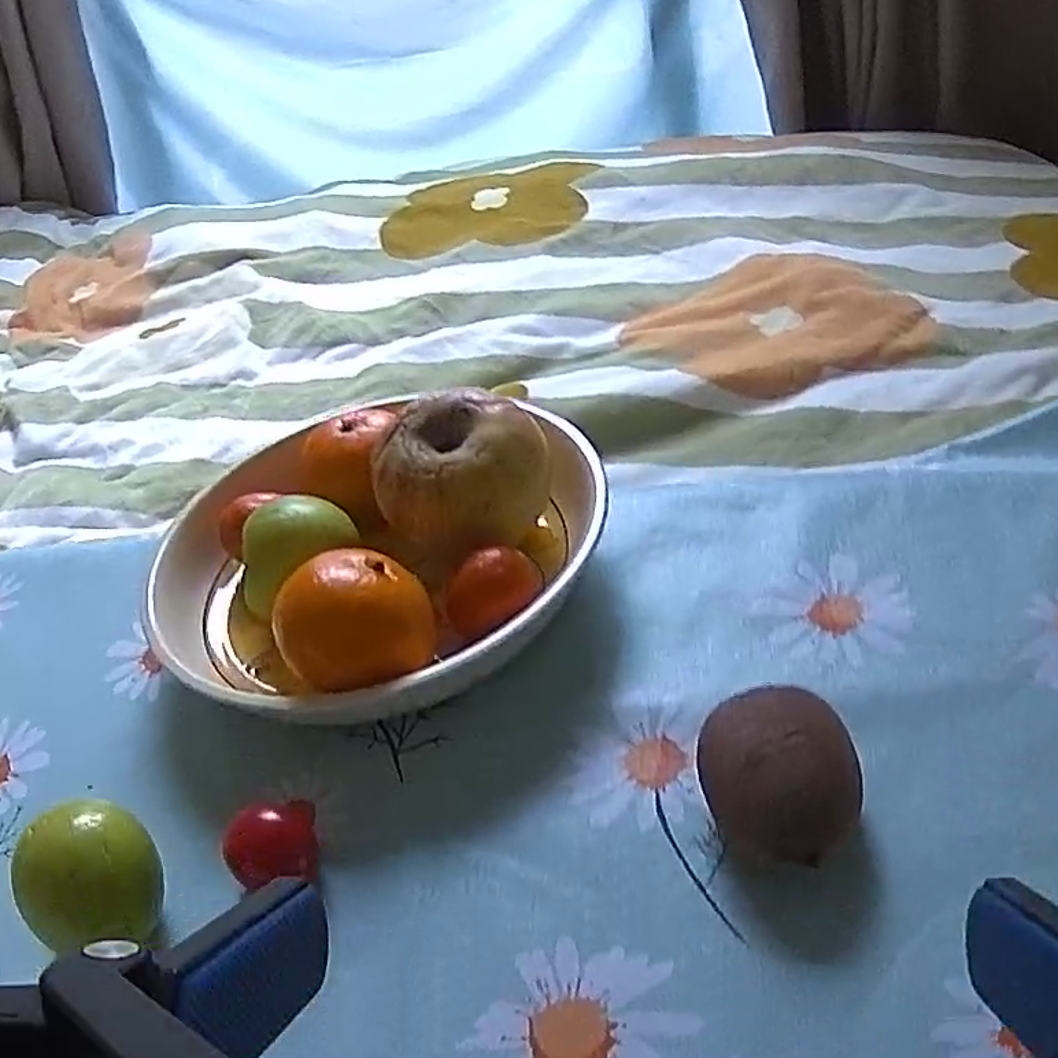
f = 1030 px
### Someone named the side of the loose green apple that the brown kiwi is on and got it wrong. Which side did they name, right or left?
left

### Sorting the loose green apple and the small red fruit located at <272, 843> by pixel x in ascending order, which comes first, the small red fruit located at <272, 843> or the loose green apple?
the loose green apple

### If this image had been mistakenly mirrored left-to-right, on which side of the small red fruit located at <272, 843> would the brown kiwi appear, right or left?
left

